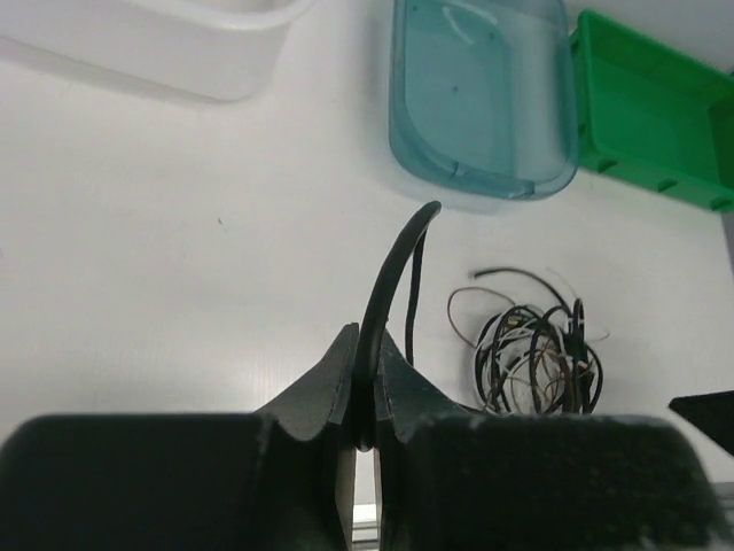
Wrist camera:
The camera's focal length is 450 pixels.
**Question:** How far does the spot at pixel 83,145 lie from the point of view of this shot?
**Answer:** about 42.7 cm

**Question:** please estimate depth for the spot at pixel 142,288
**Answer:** about 41.4 cm

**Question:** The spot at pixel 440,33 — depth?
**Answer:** about 63.0 cm

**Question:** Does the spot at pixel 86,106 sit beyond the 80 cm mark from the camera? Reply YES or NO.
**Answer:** NO

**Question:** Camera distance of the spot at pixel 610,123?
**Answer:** about 72.0 cm

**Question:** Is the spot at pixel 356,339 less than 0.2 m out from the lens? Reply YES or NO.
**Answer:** YES

